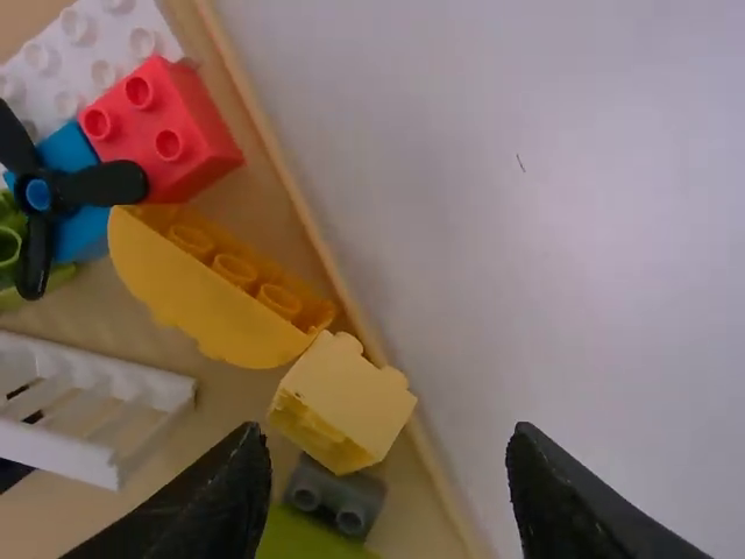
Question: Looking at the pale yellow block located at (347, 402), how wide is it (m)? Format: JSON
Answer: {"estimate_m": 0.033}

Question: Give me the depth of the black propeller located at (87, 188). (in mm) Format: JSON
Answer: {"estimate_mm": 127}

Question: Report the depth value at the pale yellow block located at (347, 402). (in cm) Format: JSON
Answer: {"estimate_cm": 11.8}

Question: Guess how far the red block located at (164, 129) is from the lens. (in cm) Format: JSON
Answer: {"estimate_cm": 12.3}

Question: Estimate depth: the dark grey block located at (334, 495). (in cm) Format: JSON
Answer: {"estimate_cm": 14.2}

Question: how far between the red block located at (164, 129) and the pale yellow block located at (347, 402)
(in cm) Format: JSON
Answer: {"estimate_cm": 8.9}

